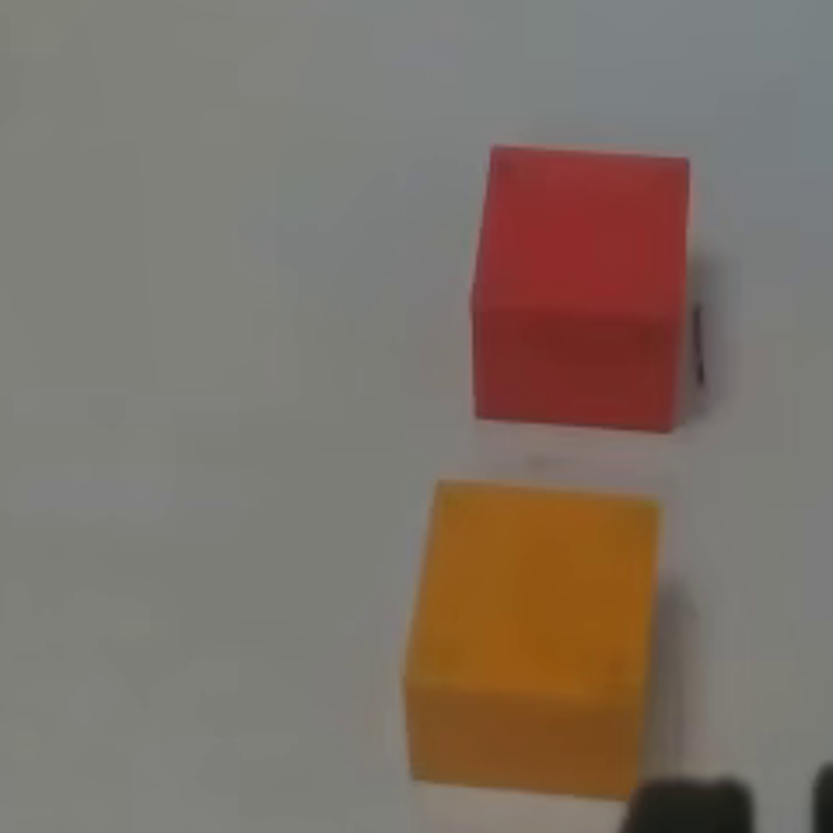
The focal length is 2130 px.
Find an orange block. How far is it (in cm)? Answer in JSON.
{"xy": [533, 617], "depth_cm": 36.2}
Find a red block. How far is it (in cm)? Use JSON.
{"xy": [582, 260], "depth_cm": 40.7}
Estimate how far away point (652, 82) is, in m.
0.499
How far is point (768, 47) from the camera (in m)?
0.509
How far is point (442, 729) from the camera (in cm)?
36.8
